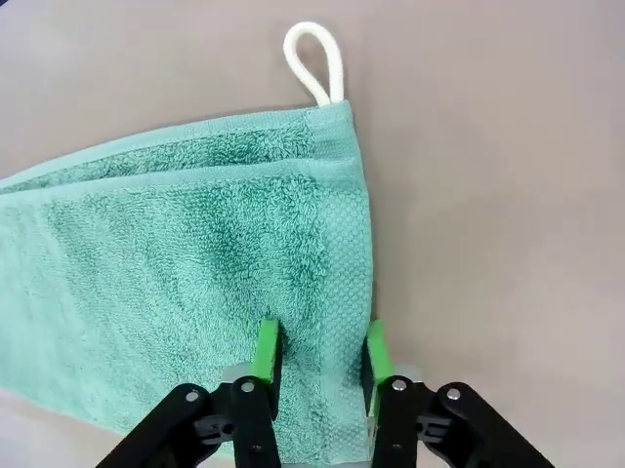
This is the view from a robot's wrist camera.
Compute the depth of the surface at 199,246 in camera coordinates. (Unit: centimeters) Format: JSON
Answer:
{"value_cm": 13.7}
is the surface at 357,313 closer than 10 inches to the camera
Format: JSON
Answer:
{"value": true}
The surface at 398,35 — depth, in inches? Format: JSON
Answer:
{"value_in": 4.6}
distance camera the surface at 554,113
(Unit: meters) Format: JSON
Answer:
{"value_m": 0.116}
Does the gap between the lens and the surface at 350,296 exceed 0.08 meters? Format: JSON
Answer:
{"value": true}
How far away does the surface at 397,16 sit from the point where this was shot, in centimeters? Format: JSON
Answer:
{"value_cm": 11.4}
